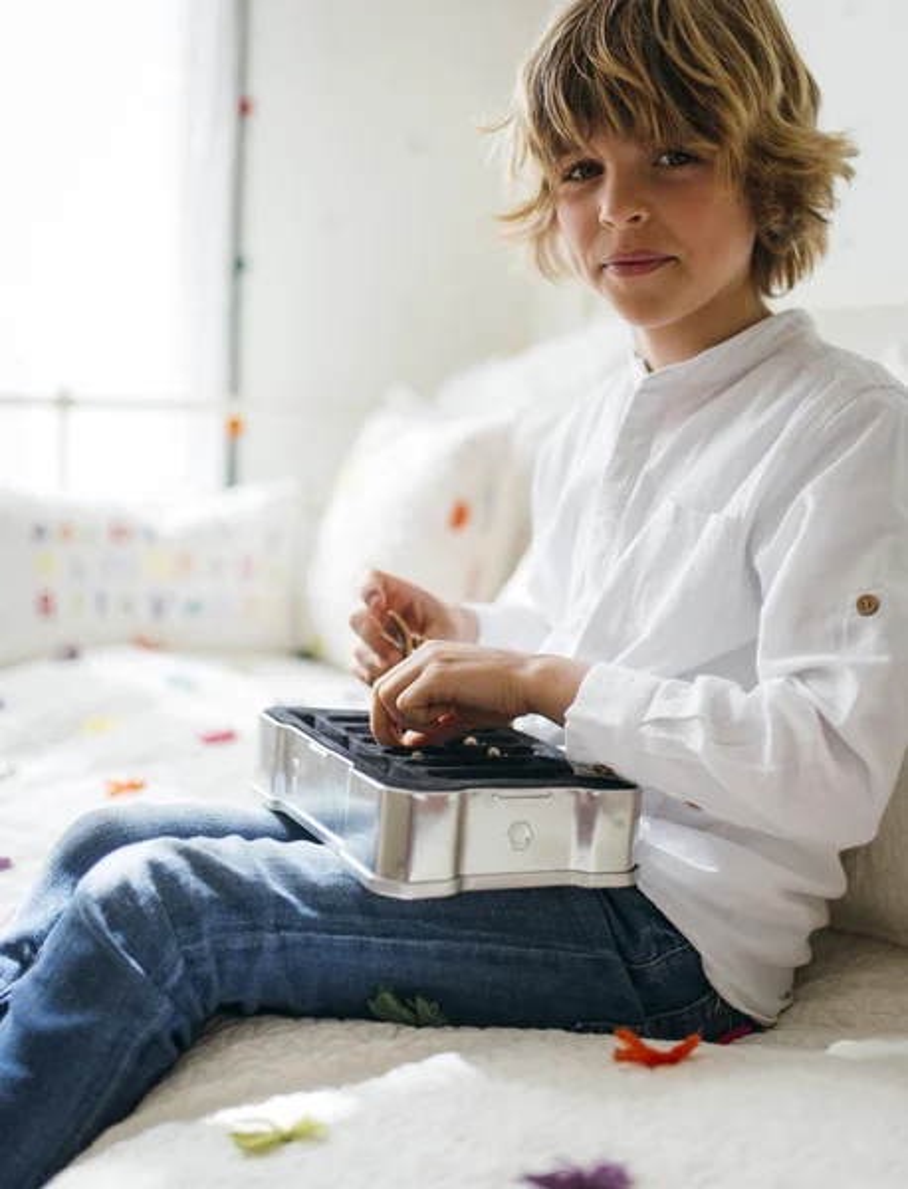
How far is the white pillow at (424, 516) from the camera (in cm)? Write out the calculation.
Edge pixels: (512, 415), (328, 661)
True span ~ 40.8 cm
Apparent span = sqrt((512 - 328)**2 + (661 - 415)**2) = 307 px
Focal length ~ 1260 px
Distance = focal length * true span / apparent span = 1260 * 40.8 / 307 = 167.5 cm
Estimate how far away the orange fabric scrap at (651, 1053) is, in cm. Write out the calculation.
Edge pixels: (615, 1039), (700, 1044)
True span ~ 4.9 cm
Apparent span = sqrt((700 - 615)**2 + (1044 - 1039)**2) = 85 px
Distance = focal length * true span / apparent span = 1260 * 4.9 / 85 = 72.6 cm
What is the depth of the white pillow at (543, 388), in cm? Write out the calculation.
Edge pixels: (627, 328), (519, 459)
True span ~ 25.0 cm
Apparent span = sqrt((627 - 519)**2 + (459 - 328)**2) = 170 px
Distance = focal length * true span / apparent span = 1260 * 25.0 / 170 = 185.3 cm
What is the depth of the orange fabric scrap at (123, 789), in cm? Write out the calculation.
Edge pixels: (107, 790), (145, 785)
True span ~ 3.8 cm
Apparent span = sqrt((145 - 107)**2 + (790 - 785)**2) = 38 px
Distance = focal length * true span / apparent span = 1260 * 3.8 / 38 = 126.0 cm
